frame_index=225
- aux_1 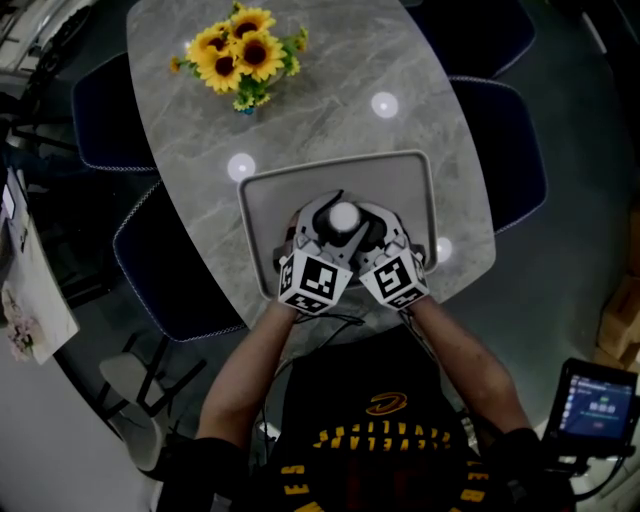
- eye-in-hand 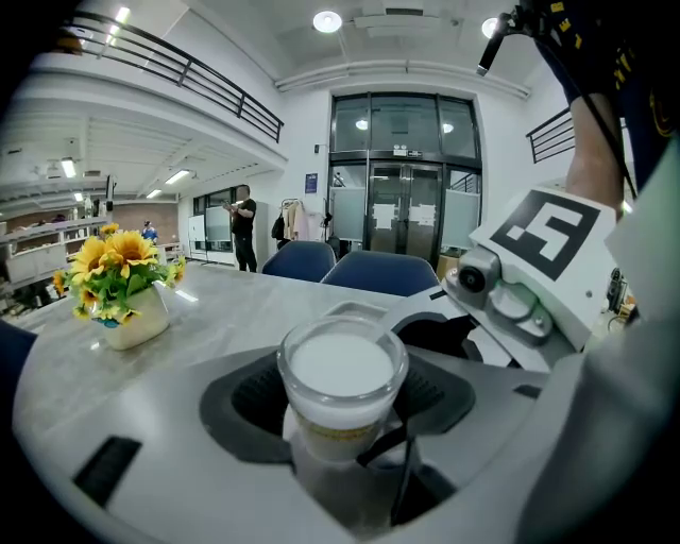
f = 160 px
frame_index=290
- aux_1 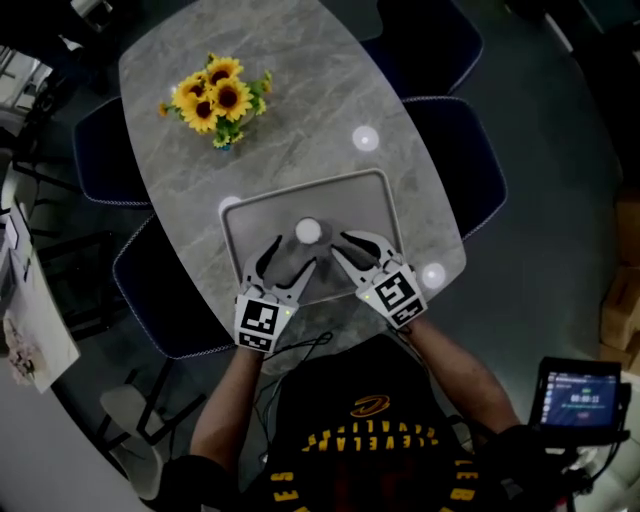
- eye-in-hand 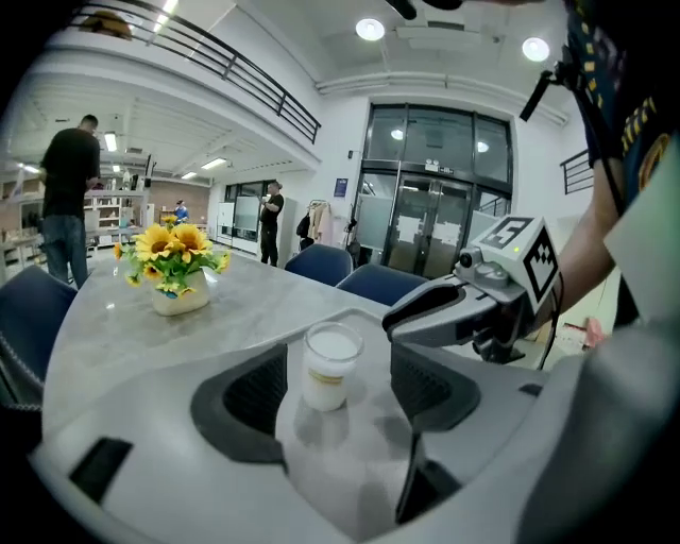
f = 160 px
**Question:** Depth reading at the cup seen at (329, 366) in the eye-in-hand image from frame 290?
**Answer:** 0.4 ft

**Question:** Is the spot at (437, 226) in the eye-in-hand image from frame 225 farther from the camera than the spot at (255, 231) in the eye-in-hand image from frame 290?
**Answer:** No

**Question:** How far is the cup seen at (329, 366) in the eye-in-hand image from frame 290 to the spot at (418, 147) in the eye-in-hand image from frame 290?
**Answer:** 14.6 ft

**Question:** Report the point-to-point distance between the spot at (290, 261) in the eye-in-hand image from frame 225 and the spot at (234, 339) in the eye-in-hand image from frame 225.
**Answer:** 2.1 ft

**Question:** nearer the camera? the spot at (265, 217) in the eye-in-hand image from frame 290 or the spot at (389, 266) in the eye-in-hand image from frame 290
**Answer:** The spot at (265, 217) in the eye-in-hand image from frame 290

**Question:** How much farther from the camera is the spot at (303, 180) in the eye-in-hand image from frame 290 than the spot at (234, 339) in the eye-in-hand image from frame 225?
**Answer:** 11.9 ft

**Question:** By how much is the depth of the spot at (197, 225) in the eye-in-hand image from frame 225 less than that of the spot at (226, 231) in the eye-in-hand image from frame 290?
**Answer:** 3.8 ft

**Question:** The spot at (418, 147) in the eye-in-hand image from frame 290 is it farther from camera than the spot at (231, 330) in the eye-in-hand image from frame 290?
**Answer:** Yes

